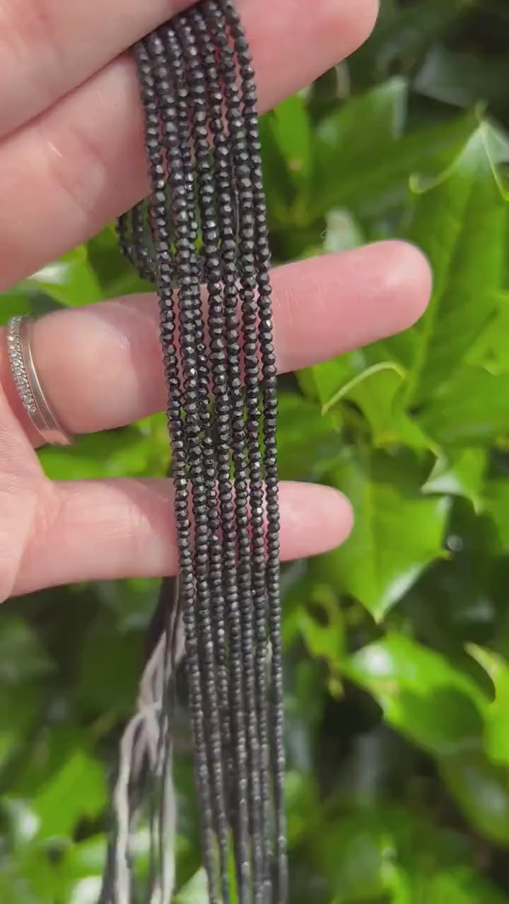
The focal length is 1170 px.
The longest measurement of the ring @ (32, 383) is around 2.2cm.
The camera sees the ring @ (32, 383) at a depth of 19.6cm.
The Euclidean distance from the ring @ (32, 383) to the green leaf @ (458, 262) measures 7.7cm.
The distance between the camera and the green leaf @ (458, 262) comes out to 20.5cm.
